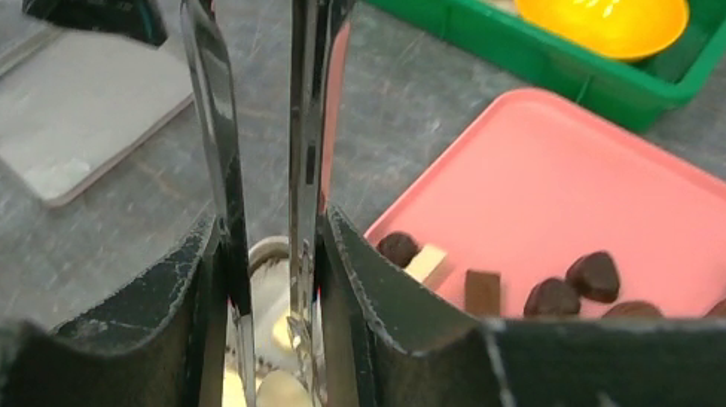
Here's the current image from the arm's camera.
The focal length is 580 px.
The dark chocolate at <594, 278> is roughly 3 centimeters across.
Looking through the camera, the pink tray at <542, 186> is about 41 centimeters away.
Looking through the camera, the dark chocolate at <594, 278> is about 35 centimeters away.
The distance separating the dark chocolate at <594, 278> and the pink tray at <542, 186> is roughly 8 centimeters.
